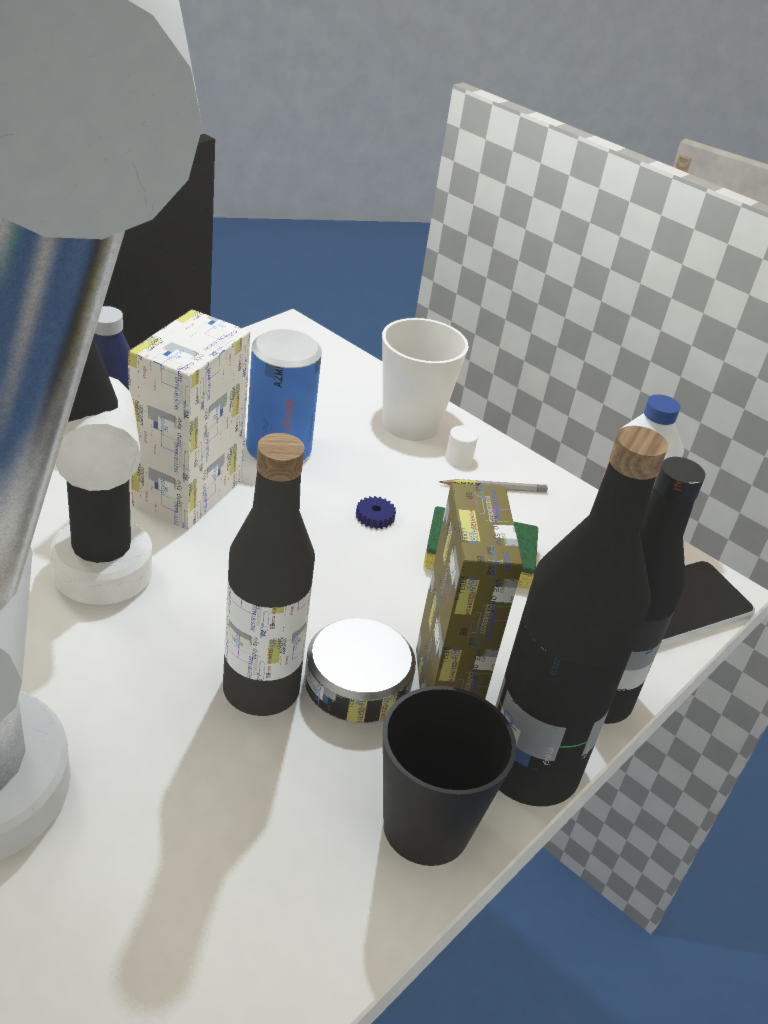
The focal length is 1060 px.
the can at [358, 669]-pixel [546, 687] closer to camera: pixel [546, 687]
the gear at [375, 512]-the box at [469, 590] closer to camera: the box
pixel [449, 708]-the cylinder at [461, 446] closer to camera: pixel [449, 708]
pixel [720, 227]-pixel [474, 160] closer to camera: pixel [720, 227]
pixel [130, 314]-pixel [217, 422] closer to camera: pixel [217, 422]
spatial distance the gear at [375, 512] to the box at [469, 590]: 11.3 inches
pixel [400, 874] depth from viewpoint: 28.1 inches
